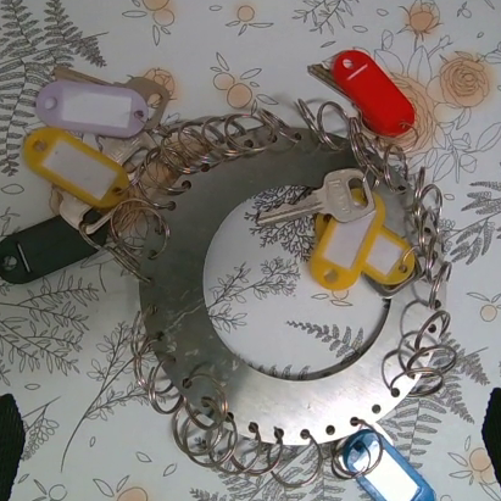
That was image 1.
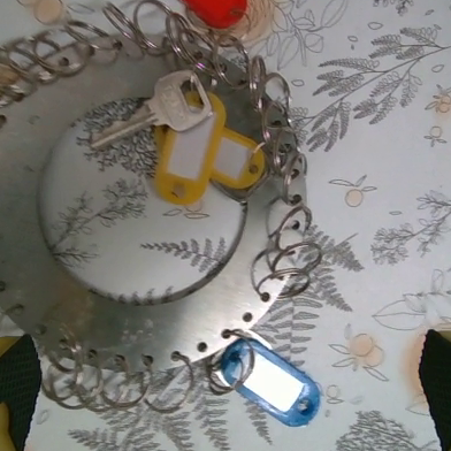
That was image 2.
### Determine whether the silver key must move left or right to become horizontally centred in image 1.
Left

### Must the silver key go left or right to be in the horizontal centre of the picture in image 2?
Right

